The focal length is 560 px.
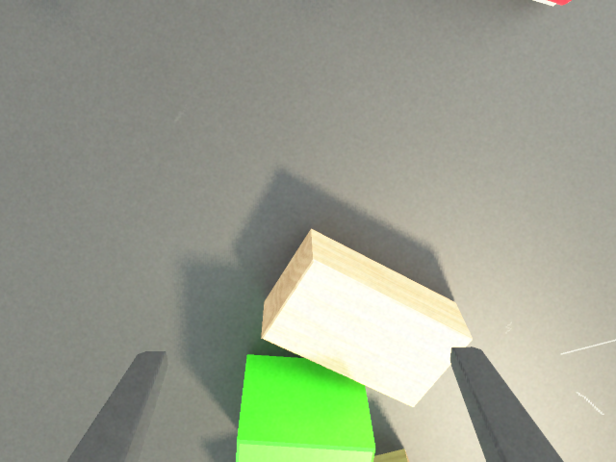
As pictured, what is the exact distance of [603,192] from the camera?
0.661 ft

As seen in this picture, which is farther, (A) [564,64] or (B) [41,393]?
(B) [41,393]

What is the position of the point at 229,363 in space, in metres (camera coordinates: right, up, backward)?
(-0.033, -0.055, -0.231)

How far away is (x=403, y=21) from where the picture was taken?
0.174 m

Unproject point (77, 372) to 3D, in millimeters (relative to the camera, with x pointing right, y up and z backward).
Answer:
(-98, -60, -232)

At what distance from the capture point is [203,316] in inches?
8.68

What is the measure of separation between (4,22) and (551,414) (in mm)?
259

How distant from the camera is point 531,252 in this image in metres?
0.211

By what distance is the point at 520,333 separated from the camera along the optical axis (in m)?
0.227

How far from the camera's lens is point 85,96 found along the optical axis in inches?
7.15

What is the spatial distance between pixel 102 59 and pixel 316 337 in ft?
0.385

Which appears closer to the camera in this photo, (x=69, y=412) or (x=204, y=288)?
(x=204, y=288)

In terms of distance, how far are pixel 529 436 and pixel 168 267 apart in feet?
0.467

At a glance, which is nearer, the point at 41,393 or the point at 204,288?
the point at 204,288

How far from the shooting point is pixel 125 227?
203mm

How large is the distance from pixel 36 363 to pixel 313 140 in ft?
0.492

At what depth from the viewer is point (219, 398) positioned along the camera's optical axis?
0.239m
